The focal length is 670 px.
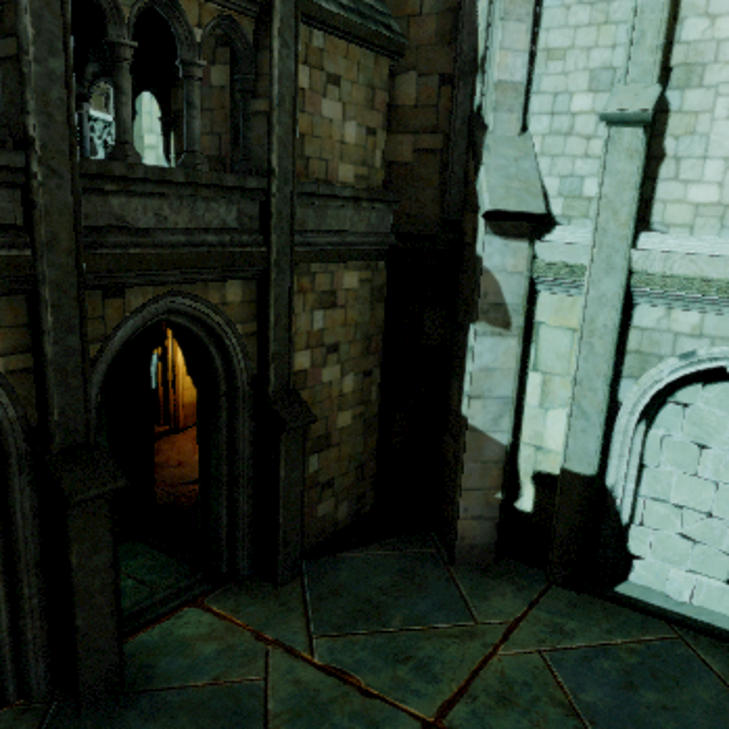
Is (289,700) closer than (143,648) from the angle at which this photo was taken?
Yes

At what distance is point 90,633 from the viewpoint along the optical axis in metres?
7.55

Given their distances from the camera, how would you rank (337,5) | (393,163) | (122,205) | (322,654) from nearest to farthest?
(122,205)
(322,654)
(337,5)
(393,163)

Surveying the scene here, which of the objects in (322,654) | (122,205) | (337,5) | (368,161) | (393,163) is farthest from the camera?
(393,163)

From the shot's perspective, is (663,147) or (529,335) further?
(529,335)

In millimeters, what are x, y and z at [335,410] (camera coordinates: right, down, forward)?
(-454, 790, 11203)

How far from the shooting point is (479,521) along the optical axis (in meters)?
10.9

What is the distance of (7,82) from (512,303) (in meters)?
6.88

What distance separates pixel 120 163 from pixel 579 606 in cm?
870

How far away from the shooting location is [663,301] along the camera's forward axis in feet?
30.1

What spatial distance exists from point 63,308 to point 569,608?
8.05 metres

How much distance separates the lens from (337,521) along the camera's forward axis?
1183cm

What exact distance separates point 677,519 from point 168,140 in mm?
12463

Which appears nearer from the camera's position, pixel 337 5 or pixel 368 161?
pixel 337 5

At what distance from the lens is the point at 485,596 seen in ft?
33.3

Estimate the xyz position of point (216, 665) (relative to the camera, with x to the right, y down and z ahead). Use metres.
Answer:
(-1.85, 3.81, 8.45)

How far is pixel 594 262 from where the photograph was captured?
942cm

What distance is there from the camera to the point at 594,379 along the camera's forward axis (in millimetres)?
9666

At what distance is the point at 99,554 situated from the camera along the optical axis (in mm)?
7471

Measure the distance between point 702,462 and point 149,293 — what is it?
8.04 metres

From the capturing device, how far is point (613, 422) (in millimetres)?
9916

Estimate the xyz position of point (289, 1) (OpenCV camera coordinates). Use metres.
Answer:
(-0.92, -4.61, 8.75)

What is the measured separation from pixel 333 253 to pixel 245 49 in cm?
299
